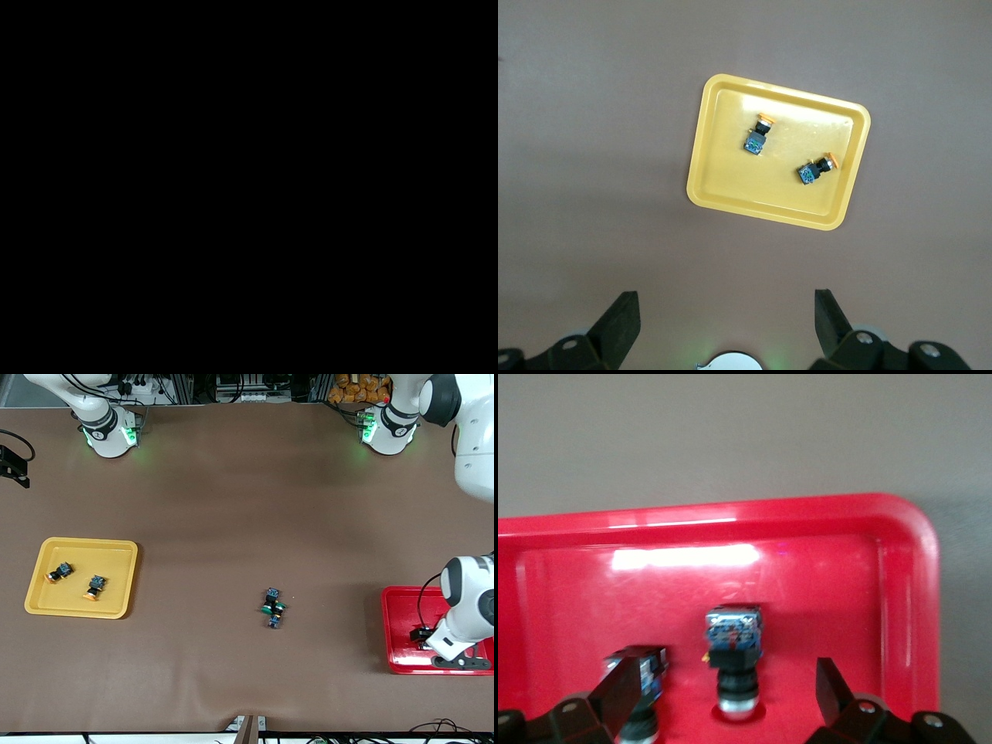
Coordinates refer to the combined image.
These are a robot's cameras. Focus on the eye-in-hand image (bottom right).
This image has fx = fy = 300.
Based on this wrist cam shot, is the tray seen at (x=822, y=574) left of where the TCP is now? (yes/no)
no

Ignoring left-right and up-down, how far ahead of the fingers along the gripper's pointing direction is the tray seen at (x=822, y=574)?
roughly 2.0 in

